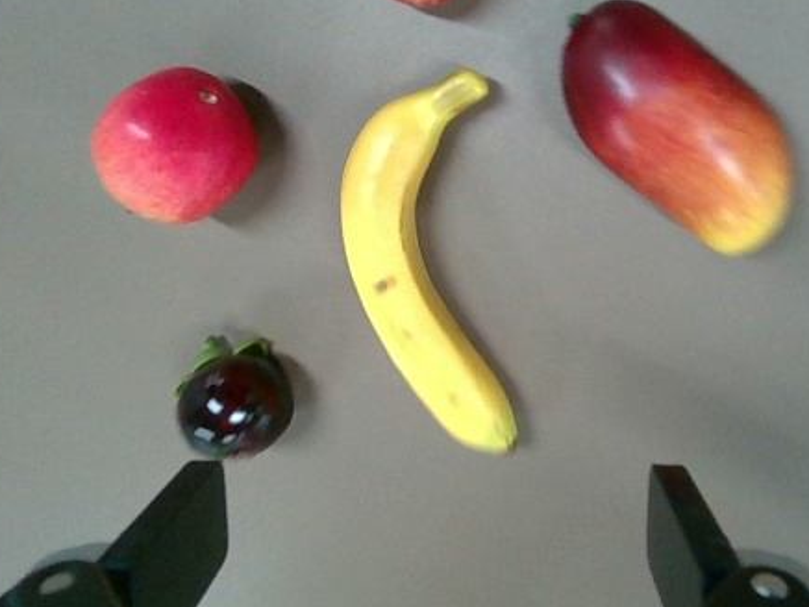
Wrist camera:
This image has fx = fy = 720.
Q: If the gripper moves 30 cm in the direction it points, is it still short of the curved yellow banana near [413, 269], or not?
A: Nope
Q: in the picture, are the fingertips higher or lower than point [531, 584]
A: Higher
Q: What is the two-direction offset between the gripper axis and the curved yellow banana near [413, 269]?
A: 2.4 cm to the left, 2.5 cm up
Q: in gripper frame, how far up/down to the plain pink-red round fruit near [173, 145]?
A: 8.7 cm up
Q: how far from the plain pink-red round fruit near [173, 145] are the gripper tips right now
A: About 24.5 cm
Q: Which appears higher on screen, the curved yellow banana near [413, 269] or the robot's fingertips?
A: The curved yellow banana near [413, 269]
